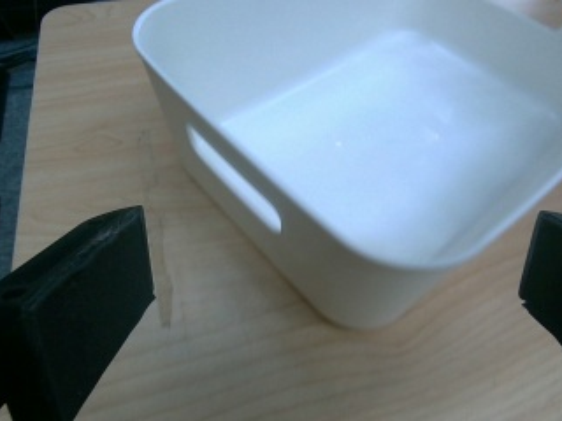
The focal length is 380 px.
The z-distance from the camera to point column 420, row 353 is 7.8 in.
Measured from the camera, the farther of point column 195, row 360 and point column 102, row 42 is point column 102, row 42.
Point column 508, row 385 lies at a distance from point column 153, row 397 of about 7.0 in.
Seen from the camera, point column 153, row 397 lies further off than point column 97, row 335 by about 4.6 in.
